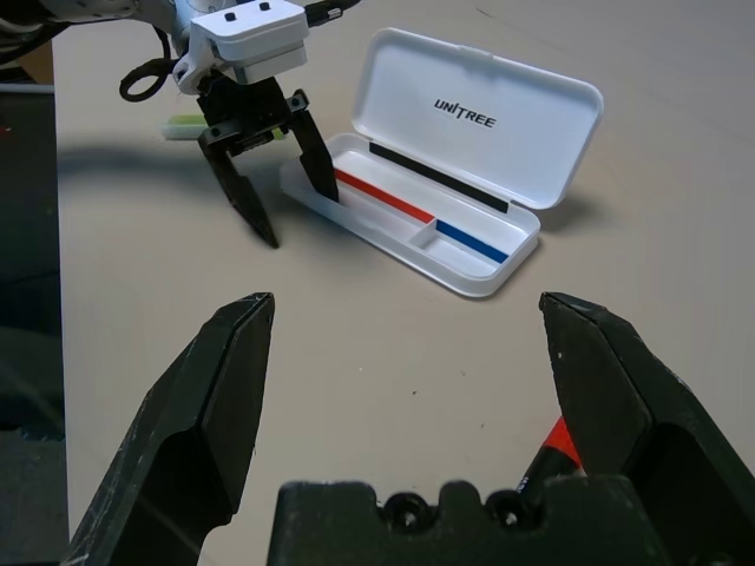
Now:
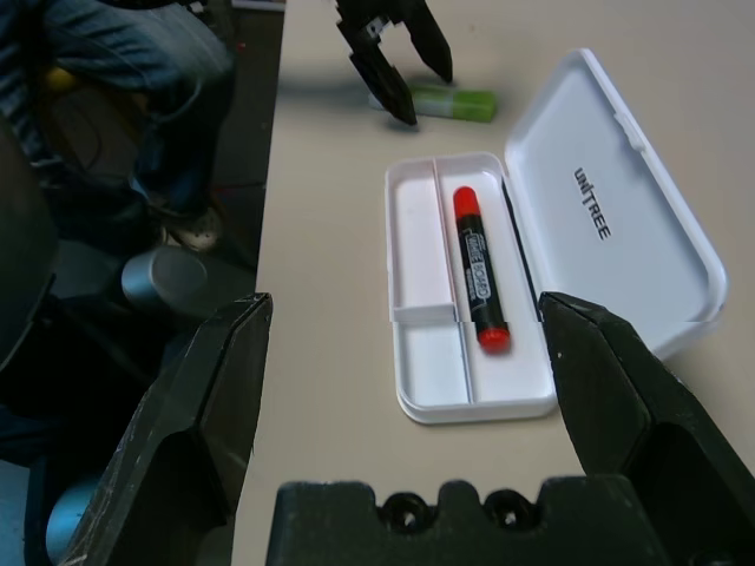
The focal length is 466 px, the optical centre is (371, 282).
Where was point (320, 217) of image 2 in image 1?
[127, 232]
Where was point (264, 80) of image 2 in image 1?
[42, 164]
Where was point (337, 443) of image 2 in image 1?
hidden
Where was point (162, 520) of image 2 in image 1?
on the gripper
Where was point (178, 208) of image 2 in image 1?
out of view
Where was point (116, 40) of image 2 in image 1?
out of view
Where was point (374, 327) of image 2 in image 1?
[203, 312]
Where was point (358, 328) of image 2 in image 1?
[186, 317]
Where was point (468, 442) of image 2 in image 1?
[314, 380]
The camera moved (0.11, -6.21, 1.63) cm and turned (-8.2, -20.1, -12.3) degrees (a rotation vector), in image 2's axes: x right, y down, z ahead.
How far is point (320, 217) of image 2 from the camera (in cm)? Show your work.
In image 1: (127, 232)
Lens distortion: small
Without the rotation = (127, 232) rotated by (8.2, 20.1, 12.3) degrees = (326, 141)
Shift in y = 141 − 217 = -76 px
Pixels from centre = 141 − 282 = -141 px
Depth = (focal length × move down − pixels from centre × move ahead) ÷ shift = (466 × (-6.21) − (-141) × 1.63) ÷ (-76) = (-2893.86 − (-229.83)) ÷ (-76) = -2664.03 ÷ (-76) = 35.1 cm
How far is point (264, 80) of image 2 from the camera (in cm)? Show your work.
In image 1: (42, 164)
Lens distortion: small
Without the rotation = (42, 164) rotated by (8.2, 20.1, 12.3) degrees = (268, 68)
Shift in y = 68 − 80 = -12 px
Pixels from centre = 68 − 282 = -214 px
Depth = (focal length × move down − pixels from centre × move ahead) ÷ shift = (466 × (-6.21) − (-214) × 1.63) ÷ (-12) = (-2893.86 − (-348.82)) ÷ (-12) = -2545.04 ÷ (-12) = 212.1 cm
